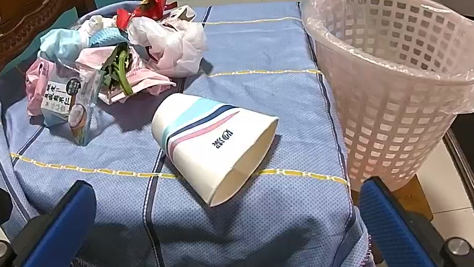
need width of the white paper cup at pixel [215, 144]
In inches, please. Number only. 3.4
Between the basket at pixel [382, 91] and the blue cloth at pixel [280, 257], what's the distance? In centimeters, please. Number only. 20.3
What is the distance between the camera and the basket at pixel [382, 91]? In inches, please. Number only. 12.4
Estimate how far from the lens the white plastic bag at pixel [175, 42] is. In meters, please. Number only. 0.338
